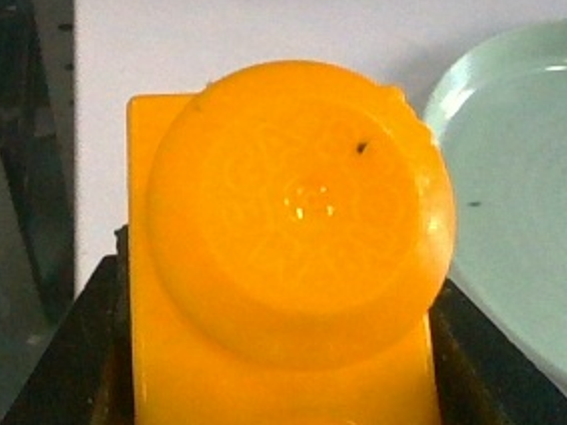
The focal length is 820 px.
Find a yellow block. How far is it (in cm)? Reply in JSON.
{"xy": [293, 209], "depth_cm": 7.2}
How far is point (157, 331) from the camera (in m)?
0.077
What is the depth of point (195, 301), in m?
0.073
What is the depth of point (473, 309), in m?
0.084
